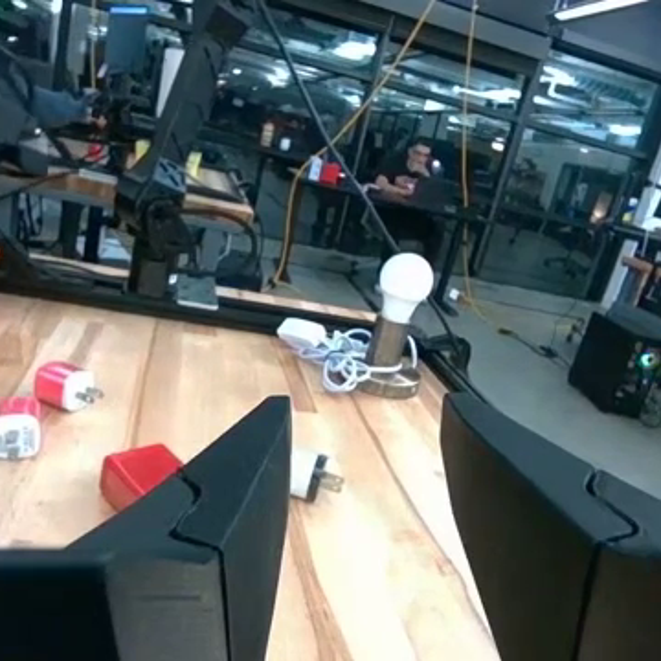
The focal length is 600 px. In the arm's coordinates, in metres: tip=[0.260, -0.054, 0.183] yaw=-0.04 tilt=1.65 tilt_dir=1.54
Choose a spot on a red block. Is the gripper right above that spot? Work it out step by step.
Red block: at (140, 467)
Where the gripper would land: below the picture
Offset right in the picture ≈ -0.098 m
Offset up in the picture ≈ 0.249 m
Picture right, in the arm's axes = (cos(yaw), sin(yaw)) = (cos(-0.04), sin(-0.04)) = (0.999, -0.040)
Picture up, in the arm's axes = (-sin(yaw), cos(yaw)) = (0.040, 0.999)
Move = offset right × picture right + offset up × picture up = -0.098 × (0.999, -0.040) + 0.249 × (0.040, 0.999) = (-0.088, 0.253) m
New position = tip + move = (0.260, -0.054) + (-0.088, 0.253) = (0.172, 0.199) m
Length of the move = √((-0.088)² + 0.253²) = 0.268 m
Lined up (within 0.02 m)? 0.268 ≥ 0.02, so no
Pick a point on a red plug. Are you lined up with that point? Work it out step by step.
Red plug: at (63, 384)
Where the gripper would land: below the picture
Offset right in the picture ≈ -0.187 m
Offset up in the picture ≈ 0.342 m
Picture right, in the arm's axes = (cos(yaw), sin(yaw)) = (cos(-0.04), sin(-0.04)) = (0.999, -0.040)
Picture up, in the arm's axes = (-sin(yaw), cos(yaw)) = (0.040, 0.999)
Move = offset right × picture right + offset up × picture up = -0.187 × (0.999, -0.040) + 0.342 × (0.040, 0.999) = (-0.173, 0.349) m
New position = tip + move = (0.260, -0.054) + (-0.173, 0.349) = (0.087, 0.295) m
Length of the move = √((-0.173)² + 0.349²) = 0.390 m
Lined up (within 0.02 m)? 0.390 ≥ 0.02, so no
